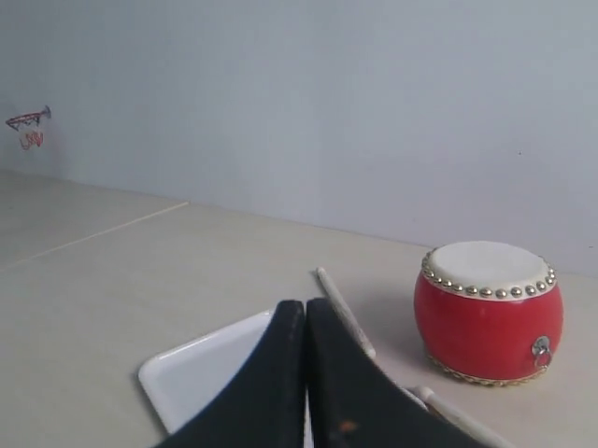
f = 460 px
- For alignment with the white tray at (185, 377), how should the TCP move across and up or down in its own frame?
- left by 11.7 centimetres, down by 26.8 centimetres
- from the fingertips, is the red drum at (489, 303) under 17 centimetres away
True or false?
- false
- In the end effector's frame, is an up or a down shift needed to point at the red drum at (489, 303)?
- down
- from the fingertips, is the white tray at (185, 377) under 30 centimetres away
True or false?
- false
